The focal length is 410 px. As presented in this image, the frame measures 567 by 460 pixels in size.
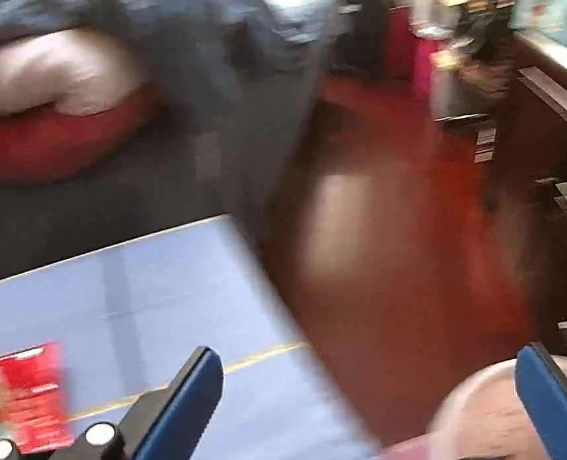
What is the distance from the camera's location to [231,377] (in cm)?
23.9

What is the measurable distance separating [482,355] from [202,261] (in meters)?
0.762

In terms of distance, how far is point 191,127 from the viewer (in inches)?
17.26

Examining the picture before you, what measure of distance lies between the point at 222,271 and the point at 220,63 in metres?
0.238

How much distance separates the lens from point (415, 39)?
7.479 ft

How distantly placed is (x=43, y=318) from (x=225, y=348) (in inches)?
6.09

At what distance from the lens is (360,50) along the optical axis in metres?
2.363

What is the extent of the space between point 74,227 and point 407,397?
2.249 ft

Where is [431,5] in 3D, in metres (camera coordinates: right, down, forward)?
(0.738, -1.230, 1.844)

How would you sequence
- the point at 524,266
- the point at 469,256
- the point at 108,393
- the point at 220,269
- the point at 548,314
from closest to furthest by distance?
the point at 108,393 < the point at 220,269 < the point at 548,314 < the point at 524,266 < the point at 469,256

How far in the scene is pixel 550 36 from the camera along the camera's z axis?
743 mm

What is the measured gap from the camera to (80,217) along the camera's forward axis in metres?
0.435

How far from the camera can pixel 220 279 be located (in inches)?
12.27

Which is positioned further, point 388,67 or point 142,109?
point 388,67

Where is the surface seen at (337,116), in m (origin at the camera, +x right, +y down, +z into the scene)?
(0.254, -0.557, 1.930)

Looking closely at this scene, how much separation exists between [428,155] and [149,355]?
5.223ft

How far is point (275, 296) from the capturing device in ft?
3.239

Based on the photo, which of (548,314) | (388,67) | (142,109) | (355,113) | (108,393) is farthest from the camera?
(388,67)

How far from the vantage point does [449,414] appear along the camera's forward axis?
286 millimetres

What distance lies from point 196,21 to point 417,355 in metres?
0.786

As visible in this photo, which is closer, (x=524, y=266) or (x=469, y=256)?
(x=524, y=266)

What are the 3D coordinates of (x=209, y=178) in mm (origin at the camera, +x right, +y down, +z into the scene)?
(-93, -63, 495)

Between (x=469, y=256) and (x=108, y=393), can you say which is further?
(x=469, y=256)
